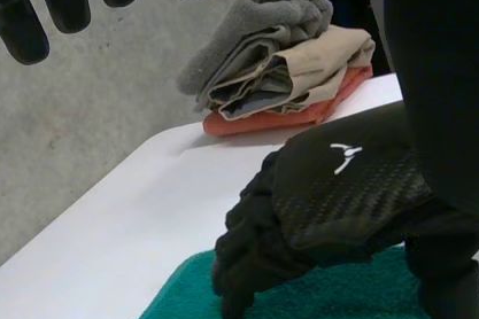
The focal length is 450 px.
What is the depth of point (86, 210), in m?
0.719
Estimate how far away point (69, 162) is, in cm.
79.6
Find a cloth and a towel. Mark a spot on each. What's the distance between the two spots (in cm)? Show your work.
Cloth: pixel (296, 77), depth ≈ 55.1 cm
Towel: pixel (288, 15), depth ≈ 56.1 cm
Gap across the image ≈ 7.9 cm
Depth gap = 56.1 - 55.1 = 1.0 cm
Total distance = √(gap across the image² + depth gap²) = √(7.9² + 1.0²) = 8.0 cm
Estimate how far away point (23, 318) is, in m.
0.489
